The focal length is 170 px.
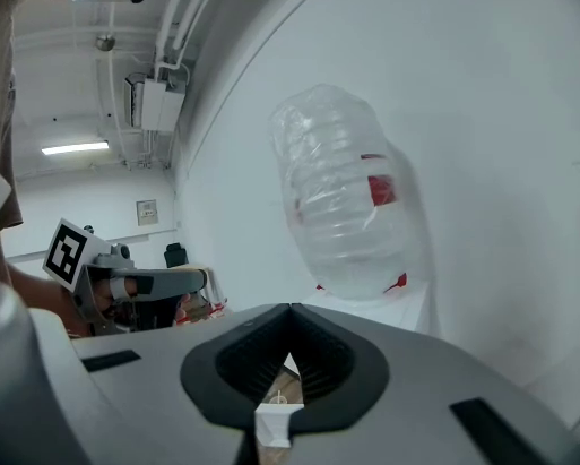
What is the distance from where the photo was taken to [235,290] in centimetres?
148.7

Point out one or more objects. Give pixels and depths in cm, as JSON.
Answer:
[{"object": "bottle", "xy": [345, 199], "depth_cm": 30.1}]

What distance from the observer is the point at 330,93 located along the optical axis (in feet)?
0.93

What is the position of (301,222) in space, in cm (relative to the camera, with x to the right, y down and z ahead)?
(2.6, -2.3, 38.4)

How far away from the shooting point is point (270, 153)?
31.90 inches

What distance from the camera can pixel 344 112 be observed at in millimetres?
283

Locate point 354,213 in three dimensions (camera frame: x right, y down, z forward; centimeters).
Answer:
(11.8, -3.4, 29.9)

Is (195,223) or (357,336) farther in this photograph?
(195,223)

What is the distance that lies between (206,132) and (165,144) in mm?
2198

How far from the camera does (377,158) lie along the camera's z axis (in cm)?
29.1

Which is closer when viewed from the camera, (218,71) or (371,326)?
(371,326)

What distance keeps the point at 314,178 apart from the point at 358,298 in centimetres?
28.1

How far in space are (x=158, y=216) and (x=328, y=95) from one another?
4461 mm

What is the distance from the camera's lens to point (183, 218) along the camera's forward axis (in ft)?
9.79

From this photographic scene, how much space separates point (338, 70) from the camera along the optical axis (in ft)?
1.48

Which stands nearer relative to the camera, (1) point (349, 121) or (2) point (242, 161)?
(1) point (349, 121)

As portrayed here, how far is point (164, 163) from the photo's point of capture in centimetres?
335.7

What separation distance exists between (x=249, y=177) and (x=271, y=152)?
25.9 centimetres
